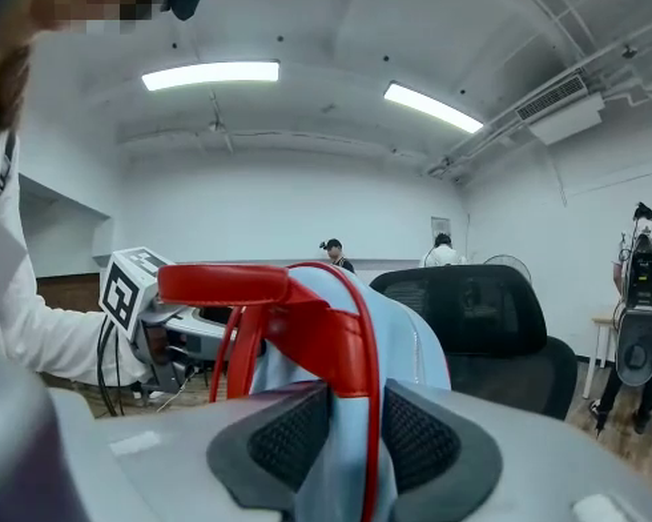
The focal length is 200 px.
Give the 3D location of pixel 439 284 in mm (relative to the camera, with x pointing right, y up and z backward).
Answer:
(222, -43, -355)

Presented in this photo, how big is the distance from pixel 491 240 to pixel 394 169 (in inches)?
80.34

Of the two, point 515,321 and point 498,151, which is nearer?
point 515,321

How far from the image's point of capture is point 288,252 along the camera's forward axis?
272.6 centimetres

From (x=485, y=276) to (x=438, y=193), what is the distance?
11.858 feet

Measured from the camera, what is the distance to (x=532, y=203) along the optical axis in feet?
6.501

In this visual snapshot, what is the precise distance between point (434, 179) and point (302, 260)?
2.751 metres

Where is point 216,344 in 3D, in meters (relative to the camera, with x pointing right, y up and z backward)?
(-0.108, -0.077, -0.177)

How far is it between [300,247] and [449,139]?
2835mm

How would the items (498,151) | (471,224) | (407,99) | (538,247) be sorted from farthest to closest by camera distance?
(471,224)
(498,151)
(538,247)
(407,99)

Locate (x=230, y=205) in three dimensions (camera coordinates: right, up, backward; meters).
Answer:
(-1.297, 0.759, -2.658)

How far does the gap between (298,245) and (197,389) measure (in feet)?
7.031

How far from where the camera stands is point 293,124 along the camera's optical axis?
2.430 m

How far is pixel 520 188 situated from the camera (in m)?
2.145

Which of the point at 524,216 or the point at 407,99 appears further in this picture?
the point at 524,216

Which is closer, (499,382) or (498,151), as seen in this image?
(499,382)

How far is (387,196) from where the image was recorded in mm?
3037

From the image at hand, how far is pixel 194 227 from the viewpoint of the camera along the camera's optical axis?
2554mm

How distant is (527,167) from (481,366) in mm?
3524

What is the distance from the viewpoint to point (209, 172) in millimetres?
2646

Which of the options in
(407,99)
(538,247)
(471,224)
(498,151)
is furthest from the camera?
(471,224)

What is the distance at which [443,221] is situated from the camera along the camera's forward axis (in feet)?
10.461

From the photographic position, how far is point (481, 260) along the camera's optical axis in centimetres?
297.2
